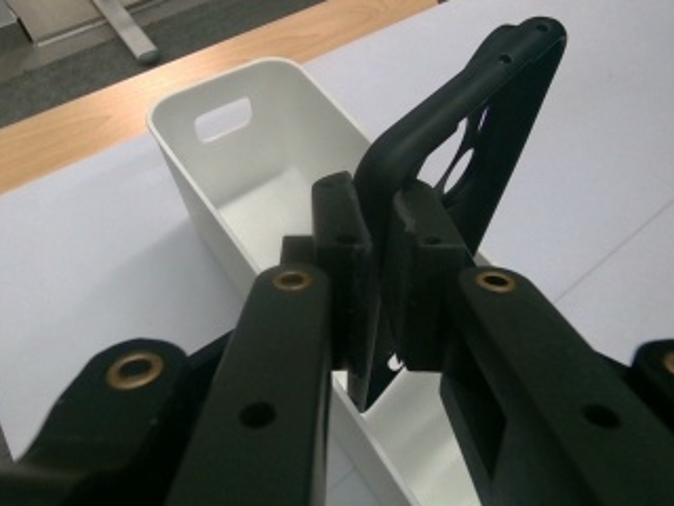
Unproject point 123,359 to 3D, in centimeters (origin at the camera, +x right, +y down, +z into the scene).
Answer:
(-3.1, 1.5, 6.5)

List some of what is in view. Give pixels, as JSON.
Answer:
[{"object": "black phone case", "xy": [464, 159]}]

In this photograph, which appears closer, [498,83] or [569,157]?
[498,83]

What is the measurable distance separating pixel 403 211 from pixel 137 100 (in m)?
0.404

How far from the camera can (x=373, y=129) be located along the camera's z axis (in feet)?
1.259

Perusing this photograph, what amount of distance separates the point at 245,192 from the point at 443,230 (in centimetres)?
26.6

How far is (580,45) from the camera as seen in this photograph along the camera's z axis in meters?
0.456

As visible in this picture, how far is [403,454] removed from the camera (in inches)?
9.82

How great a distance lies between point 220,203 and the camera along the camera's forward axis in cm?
33.0

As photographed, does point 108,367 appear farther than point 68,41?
No

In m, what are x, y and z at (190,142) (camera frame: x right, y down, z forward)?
(-0.092, -0.069, 0.285)

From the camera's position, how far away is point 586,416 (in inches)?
2.13

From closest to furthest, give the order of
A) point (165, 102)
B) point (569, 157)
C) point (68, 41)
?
point (165, 102) < point (569, 157) < point (68, 41)

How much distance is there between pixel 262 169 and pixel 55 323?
0.554ft

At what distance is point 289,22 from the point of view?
495mm

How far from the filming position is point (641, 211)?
349mm

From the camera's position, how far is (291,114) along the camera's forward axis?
0.998ft

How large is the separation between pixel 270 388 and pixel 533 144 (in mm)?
384
